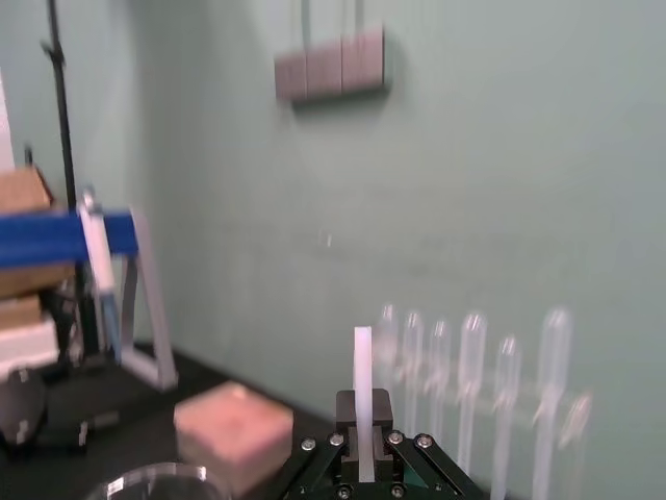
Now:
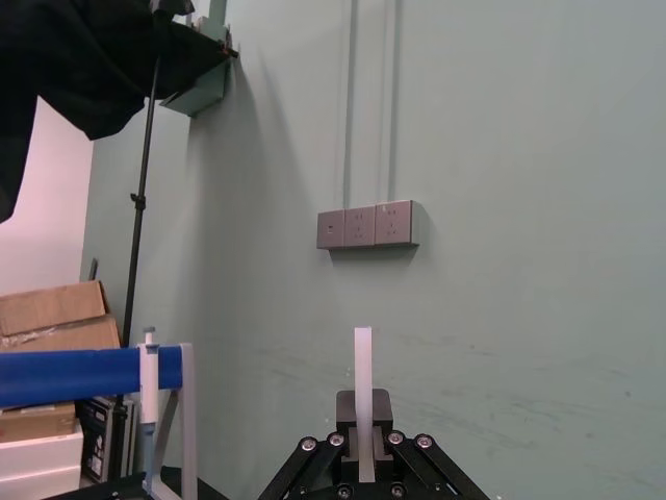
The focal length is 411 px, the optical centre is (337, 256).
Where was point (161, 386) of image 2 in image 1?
[113, 252]
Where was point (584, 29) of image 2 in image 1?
out of view
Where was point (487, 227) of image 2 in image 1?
[471, 54]
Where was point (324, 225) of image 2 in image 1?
[282, 70]
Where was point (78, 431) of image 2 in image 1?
[48, 321]
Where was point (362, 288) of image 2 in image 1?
[330, 141]
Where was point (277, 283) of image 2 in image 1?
[235, 148]
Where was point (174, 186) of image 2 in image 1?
[100, 45]
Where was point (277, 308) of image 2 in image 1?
[238, 175]
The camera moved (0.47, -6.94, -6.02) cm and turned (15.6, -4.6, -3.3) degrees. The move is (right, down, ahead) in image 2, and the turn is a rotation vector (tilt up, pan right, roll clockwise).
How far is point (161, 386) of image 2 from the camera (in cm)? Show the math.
In image 1: (113, 252)
Lens distortion: small
Corrected for the turn = (113, 252) rotated by (-15.6, 4.6, 3.3) degrees = (146, 352)
Shift in y = 352 - 386 = -34 px
Pixels from centre = 352 - 256 = 96 px
Depth = (focal length * move down - pixels from centre * move ahead) / shift = (411 * (-6.94) - 96 * (-6.02)) / (-34) = (-2852.34 - (-577.92)) / (-34) = -2274.42 / (-34) = 66.9 cm
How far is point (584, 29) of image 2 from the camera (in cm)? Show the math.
In image 1: out of view, so can't triangulate
Depth by eye ~ 65.5 cm
